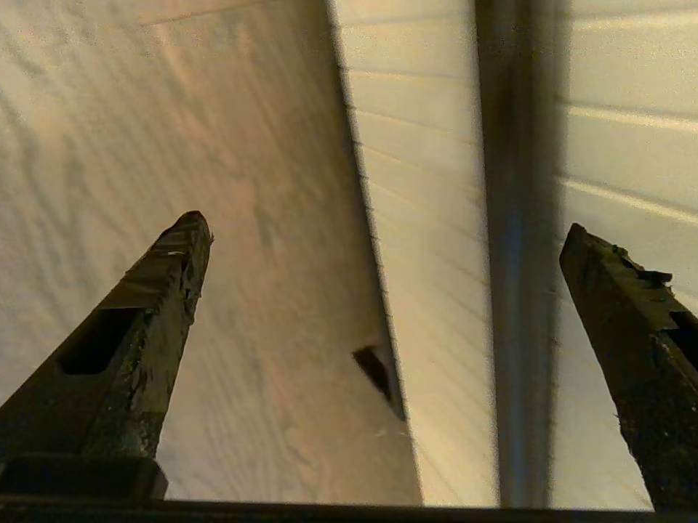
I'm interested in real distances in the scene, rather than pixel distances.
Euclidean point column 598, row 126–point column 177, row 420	429 mm
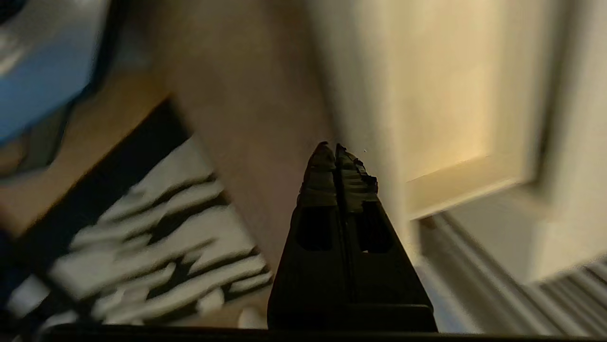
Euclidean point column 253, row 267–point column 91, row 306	400 mm
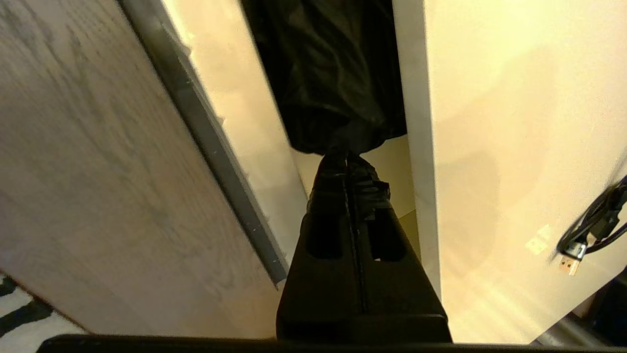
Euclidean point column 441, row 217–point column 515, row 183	57 mm
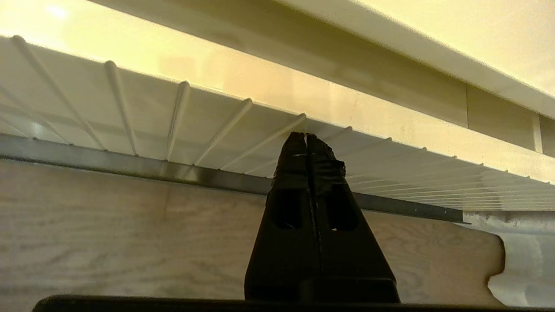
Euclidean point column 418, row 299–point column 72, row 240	703 mm
